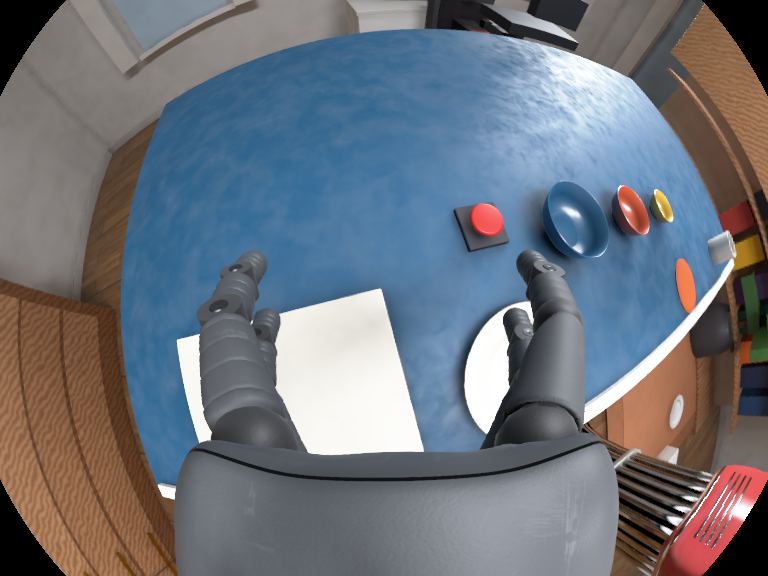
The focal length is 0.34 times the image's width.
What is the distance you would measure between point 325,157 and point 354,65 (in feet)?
0.95

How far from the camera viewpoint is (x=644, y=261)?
0.32 m

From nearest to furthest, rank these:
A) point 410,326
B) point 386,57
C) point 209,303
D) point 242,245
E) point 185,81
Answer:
point 209,303 < point 410,326 < point 242,245 < point 386,57 < point 185,81

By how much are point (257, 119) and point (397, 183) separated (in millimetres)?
313

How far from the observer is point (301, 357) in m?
0.28

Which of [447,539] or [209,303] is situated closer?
[447,539]

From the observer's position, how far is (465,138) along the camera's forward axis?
358 millimetres

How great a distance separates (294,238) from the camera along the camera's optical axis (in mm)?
321

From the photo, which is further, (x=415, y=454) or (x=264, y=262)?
(x=264, y=262)

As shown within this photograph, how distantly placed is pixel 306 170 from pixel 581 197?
1.380 ft

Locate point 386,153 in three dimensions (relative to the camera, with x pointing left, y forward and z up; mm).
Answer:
(-4, 349, 200)

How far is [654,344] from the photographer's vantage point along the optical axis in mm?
282

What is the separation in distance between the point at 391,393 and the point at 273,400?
0.24 m

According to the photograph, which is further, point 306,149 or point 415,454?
point 306,149

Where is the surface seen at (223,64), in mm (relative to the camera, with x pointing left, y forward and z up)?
(1437, 1369, 2001)

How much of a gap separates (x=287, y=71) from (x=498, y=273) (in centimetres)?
60.5

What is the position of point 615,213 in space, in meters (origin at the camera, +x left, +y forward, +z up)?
(-0.403, 0.309, 0.130)

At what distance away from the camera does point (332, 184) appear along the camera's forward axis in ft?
1.11

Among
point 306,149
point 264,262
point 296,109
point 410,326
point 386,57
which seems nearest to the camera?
point 264,262

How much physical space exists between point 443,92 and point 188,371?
2.057 ft

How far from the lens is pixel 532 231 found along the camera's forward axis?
0.32m

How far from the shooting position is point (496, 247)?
317 mm

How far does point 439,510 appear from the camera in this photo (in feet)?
0.07
